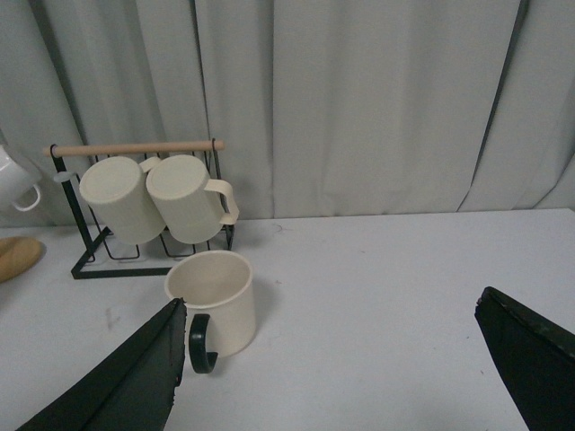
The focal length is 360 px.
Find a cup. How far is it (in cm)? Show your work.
Pixel: (212, 280)
Edges: (199, 253), (235, 353)
Size in pixels = √((235 - 199)² + (353 - 253)²) = 106 px
Physical size ≈ 12.0 cm
Depth = focal length × physical size / size in pixels = 360 × 12.0 / 106 = 40.8 cm
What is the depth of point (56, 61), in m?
0.490
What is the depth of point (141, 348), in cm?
7.7
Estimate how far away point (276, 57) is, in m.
0.472
